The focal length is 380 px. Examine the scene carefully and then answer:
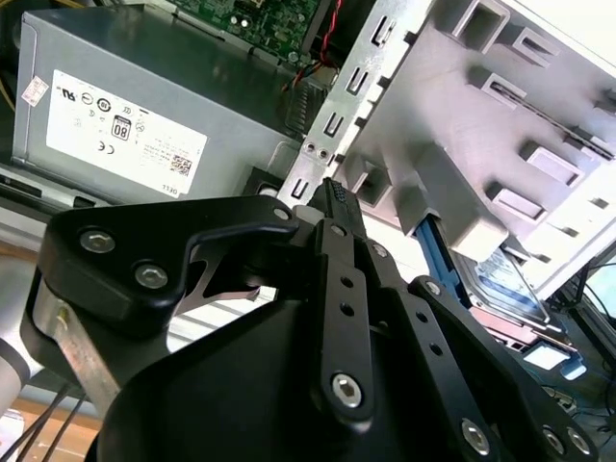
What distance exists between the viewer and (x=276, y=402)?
0.064 metres

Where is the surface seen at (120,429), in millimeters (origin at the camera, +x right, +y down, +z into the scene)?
(-26, 28, 52)

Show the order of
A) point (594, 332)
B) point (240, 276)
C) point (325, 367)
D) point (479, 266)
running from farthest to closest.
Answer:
point (594, 332) > point (479, 266) > point (240, 276) > point (325, 367)

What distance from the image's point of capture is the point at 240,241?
0.331 ft

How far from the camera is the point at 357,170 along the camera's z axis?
34.2cm

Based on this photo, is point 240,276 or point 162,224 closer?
point 162,224

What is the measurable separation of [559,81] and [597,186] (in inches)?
4.97

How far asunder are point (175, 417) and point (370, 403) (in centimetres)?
3.1

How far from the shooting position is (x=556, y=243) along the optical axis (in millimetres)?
415

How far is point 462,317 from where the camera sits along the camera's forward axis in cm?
10.7

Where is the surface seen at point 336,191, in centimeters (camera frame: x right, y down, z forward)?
(1.2, -1.5, 15.5)

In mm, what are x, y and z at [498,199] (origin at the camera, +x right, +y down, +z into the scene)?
(185, -28, 367)

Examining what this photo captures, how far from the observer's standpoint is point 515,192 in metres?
0.373

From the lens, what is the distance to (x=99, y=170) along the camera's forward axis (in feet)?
0.680

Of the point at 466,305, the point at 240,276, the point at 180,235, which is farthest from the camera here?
the point at 466,305

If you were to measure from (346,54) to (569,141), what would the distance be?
0.275m

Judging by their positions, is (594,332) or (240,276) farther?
(594,332)

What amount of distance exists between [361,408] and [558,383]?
87.30 inches

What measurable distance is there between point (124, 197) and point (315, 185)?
0.110 meters

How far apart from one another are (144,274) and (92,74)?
0.154m

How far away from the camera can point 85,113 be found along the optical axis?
0.191 m

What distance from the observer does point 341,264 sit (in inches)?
3.95

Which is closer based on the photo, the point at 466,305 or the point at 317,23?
the point at 317,23
